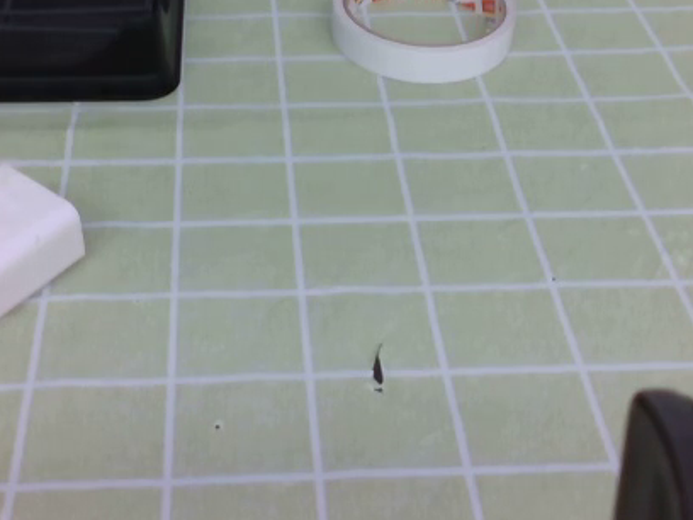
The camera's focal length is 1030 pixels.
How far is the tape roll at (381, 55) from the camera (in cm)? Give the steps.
Actual size ≈ 9.0 cm
Edges: (331, 18), (513, 26)
Size in the image = √((513 - 331)² + (26 - 18)²) = 182 px
Distance = focal length · actual size / size in the image = 1030 · 9.0 / 182 = 50.9 cm
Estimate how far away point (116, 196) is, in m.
0.430
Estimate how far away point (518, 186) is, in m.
0.447
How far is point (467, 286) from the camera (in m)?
0.401
